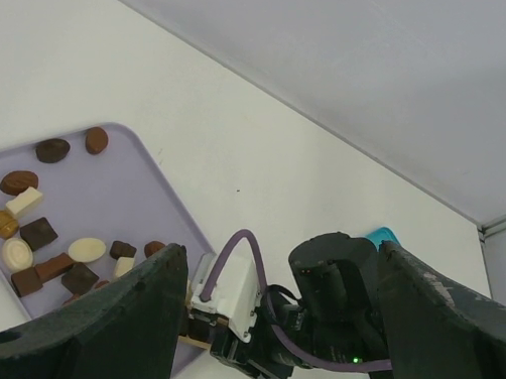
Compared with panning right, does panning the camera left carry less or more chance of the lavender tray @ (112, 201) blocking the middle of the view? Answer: more
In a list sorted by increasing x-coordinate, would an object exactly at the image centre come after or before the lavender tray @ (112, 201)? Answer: after
